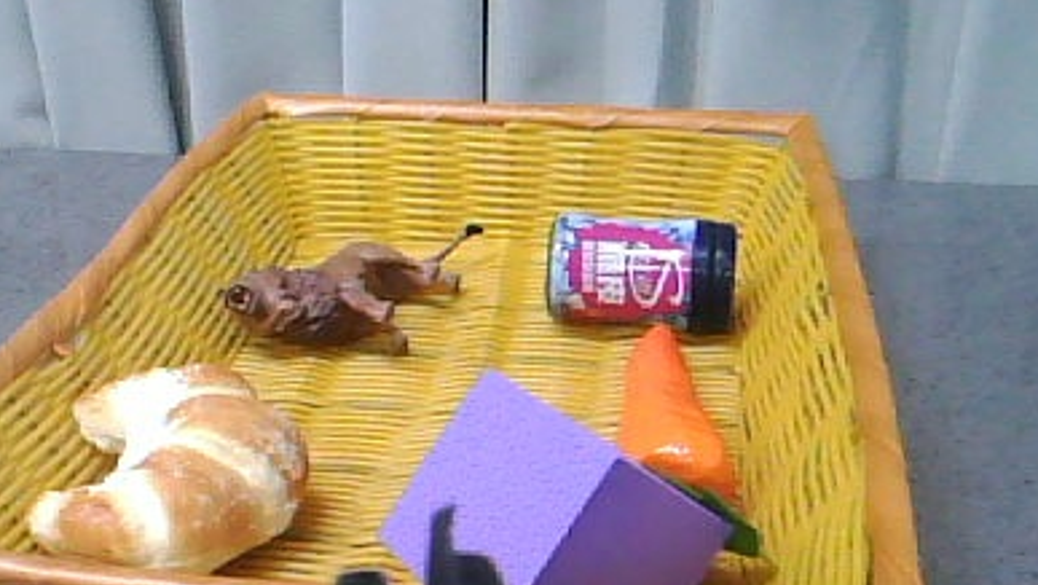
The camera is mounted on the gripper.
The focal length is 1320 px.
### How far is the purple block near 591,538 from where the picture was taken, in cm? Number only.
34.2

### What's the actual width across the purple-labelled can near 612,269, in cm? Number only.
4.2

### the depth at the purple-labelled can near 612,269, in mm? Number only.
555

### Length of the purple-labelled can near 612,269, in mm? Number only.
76

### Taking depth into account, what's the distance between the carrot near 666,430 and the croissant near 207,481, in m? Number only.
0.151

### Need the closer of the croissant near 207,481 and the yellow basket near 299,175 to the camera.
croissant

